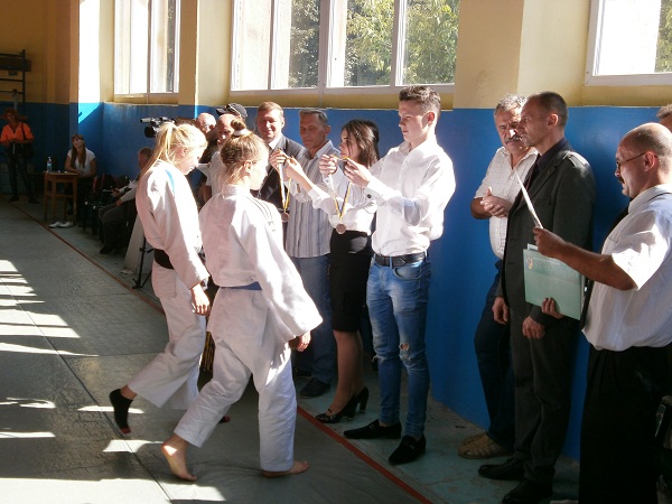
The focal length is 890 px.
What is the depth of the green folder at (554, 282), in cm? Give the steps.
Opposite edges: (527, 244), (580, 319)
Real size ≈ 34.4 cm
Size in pixels = √((580 − 527)² + (319 − 244)²) = 92 px
Distance from the camera = focal length × real size ÷ size in pixels = 890 × 34.4 ÷ 92 = 332.8 cm
